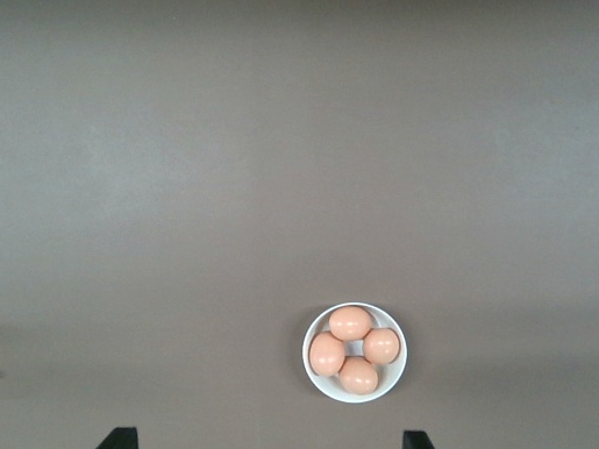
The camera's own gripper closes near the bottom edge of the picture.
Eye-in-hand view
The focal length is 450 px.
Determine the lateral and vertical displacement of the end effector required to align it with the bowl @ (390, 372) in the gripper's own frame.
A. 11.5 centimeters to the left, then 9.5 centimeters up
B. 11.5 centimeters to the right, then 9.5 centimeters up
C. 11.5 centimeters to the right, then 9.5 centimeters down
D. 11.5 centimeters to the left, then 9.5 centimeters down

C

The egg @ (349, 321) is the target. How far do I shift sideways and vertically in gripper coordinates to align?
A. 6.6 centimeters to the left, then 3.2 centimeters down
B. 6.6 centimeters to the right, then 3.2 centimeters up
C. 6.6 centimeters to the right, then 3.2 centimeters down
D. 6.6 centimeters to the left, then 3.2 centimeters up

C

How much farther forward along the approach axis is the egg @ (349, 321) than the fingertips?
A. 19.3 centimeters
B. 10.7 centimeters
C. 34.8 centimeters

C

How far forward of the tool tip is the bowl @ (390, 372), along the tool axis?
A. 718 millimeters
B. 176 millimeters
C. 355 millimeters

C

